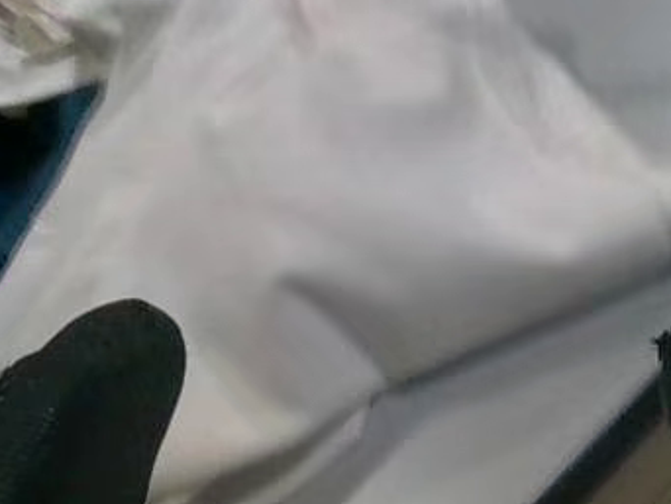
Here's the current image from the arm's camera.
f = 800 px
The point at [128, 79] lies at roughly 23 cm from the camera.
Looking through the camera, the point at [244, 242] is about 17 cm away.
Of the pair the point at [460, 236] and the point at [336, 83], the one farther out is the point at [336, 83].
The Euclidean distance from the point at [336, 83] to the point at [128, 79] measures 7 cm.
